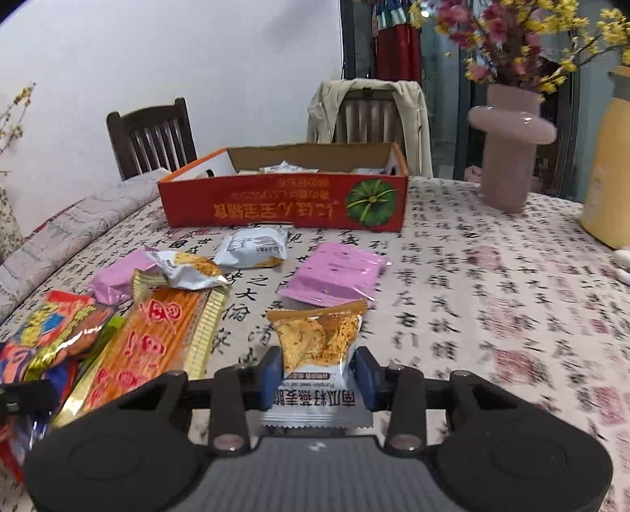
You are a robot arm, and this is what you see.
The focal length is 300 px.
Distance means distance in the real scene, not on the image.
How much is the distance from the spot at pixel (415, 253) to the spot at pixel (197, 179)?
roughly 274mm
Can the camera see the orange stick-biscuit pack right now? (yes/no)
yes
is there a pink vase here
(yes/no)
yes
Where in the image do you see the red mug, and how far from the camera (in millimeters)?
The camera can't see the red mug from here.
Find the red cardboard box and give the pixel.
(286, 211)
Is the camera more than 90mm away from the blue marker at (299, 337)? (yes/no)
I don't see a blue marker.
